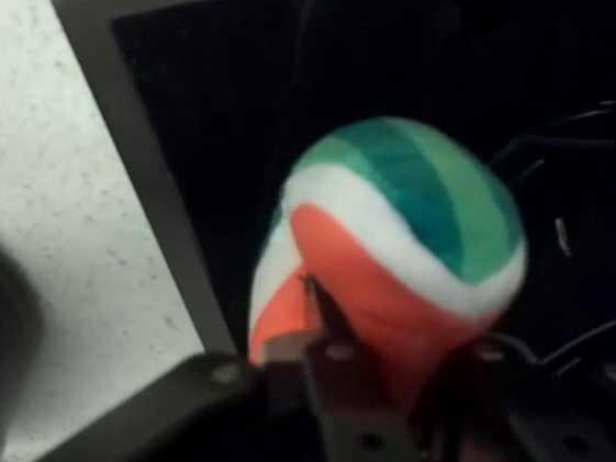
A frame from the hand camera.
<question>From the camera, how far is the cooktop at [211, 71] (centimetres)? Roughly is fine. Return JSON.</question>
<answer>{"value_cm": 17}</answer>
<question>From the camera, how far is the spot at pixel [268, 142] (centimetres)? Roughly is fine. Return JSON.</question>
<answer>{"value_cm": 18}</answer>
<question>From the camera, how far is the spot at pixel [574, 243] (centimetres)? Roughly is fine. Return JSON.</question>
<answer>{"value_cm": 20}</answer>
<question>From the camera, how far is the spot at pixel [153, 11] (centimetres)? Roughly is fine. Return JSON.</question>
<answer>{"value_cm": 16}</answer>
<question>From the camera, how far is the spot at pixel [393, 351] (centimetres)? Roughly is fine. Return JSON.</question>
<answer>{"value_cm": 13}</answer>
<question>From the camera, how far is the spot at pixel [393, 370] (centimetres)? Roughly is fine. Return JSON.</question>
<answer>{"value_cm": 14}</answer>
